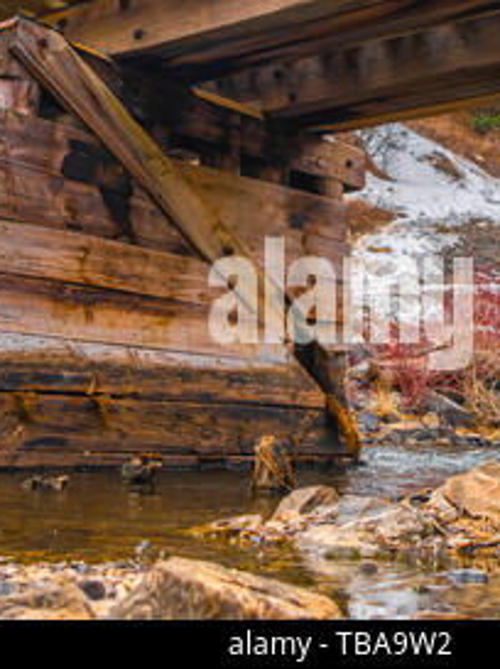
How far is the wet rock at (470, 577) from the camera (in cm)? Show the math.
Edge pixels: (446, 576), (489, 576)
Real span ≈ 11.0 cm
Span in the image = 489 - 446 = 43 px
Focal length ≈ 820 px
Distance from the camera = focal length · real span / span in the image = 820 · 11.0 / 43 = 209.8 cm
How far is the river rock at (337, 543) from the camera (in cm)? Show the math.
Edge pixels: (296, 538), (380, 550)
Real span ≈ 27.3 cm
Span in the image = √((380 - 296)² + (550 - 538)²) = 85 px
Distance from the camera = focal length · real span / span in the image = 820 · 27.3 / 85 = 263.4 cm
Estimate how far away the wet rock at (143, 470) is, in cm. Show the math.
Edge pixels: (120, 468), (161, 468)
Real span ≈ 20.8 cm
Span in the image = 161 - 120 = 41 px
Distance from the camera = focal length · real span / span in the image = 820 · 20.8 / 41 = 416.0 cm
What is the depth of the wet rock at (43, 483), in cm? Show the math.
Edge pixels: (22, 483), (69, 483)
Real span ≈ 22.5 cm
Span in the image = 69 - 22 = 47 px
Distance from the camera = focal length · real span / span in the image = 820 · 22.5 / 47 = 392.6 cm
